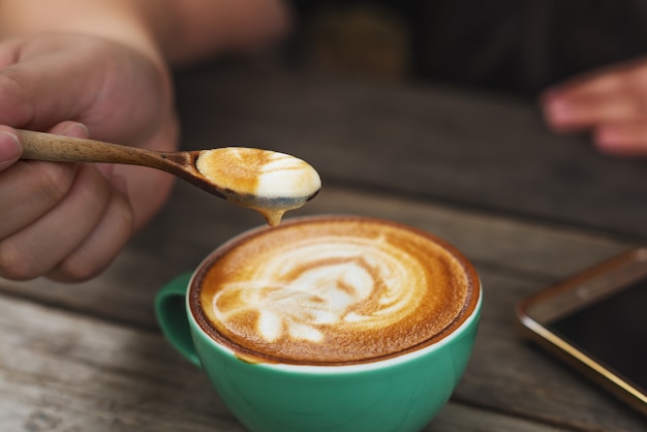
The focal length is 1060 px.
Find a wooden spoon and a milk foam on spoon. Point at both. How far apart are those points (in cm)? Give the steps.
Wooden spoon: at (198, 170), depth ≈ 34.5 cm
Milk foam on spoon: at (260, 179), depth ≈ 34.0 cm
Gap across the image ≈ 2.1 cm
Depth gap = 34.5 - 34.0 = 0.5 cm
Straight-line distance = sqrt(gap across the image^2 + depth gap^2) = sqrt(2.1^2 + 0.5^2) = 2.2 cm
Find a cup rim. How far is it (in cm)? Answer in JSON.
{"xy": [355, 365], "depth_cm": 31.5}
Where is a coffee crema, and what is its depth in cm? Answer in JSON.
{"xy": [333, 290], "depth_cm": 36.1}
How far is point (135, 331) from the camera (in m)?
0.41
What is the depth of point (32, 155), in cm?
35.1
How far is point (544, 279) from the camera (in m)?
0.45
